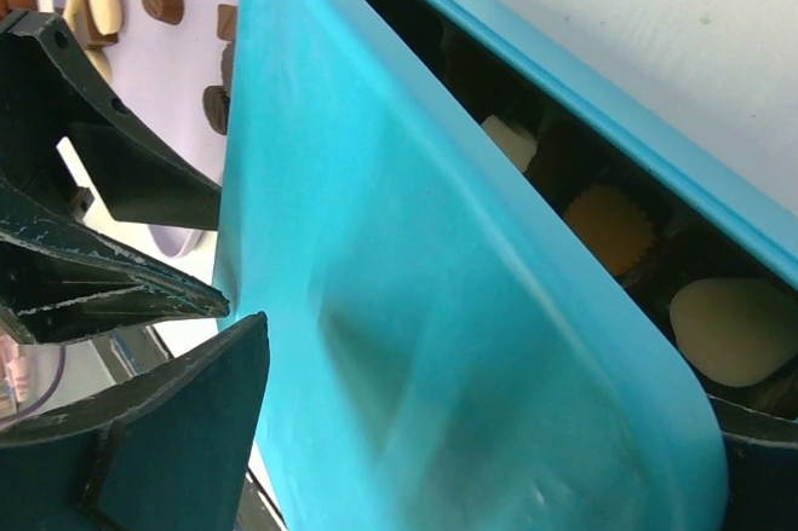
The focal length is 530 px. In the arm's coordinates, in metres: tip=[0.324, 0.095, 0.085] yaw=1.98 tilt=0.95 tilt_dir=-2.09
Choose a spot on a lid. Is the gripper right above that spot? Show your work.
Lid: pixel (487, 415)
Spot straight below the gripper: (398, 324)
Error right in the image: about 0.050 m
Error up in the image: about 0.000 m
Image right, in the arm's axes = (cos(yaw), sin(yaw)) = (cos(1.98), sin(1.98)) = (-0.398, 0.917)
Image up, in the arm's axes = (-sin(yaw), cos(yaw)) = (-0.917, -0.398)
Move = error right * image right + error up * image up = 0.050 * (-0.398, 0.917) + 0.000 * (-0.917, -0.398) = (-0.020, 0.046) m
Target = tip + move = (0.324, 0.095) + (-0.020, 0.046) = (0.304, 0.141) m
Length of the move = sqrt((-0.020)^2 + 0.046^2) = 0.050 m
Lined up (within 0.02 m)? 0.050 >= 0.02, so no
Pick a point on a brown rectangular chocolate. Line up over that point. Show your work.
Brown rectangular chocolate: pixel (223, 34)
Spot straight below the gripper: (398, 324)
Error right in the image: about -0.185 m
Error up in the image: about 0.121 m
Image right, in the arm's axes = (cos(yaw), sin(yaw)) = (cos(1.98), sin(1.98)) = (-0.398, 0.917)
Image up, in the arm's axes = (-sin(yaw), cos(yaw)) = (-0.917, -0.398)
Move = error right * image right + error up * image up = -0.185 * (-0.398, 0.917) + 0.121 * (-0.917, -0.398) = (-0.037, -0.218) m
Target = tip + move = (0.324, 0.095) + (-0.037, -0.218) = (0.287, -0.123) m
Length of the move = sqrt((-0.037)^2 + (-0.218)^2) = 0.221 m
Lined up before moving (within 0.02 m)? 0.221 >= 0.02, so no
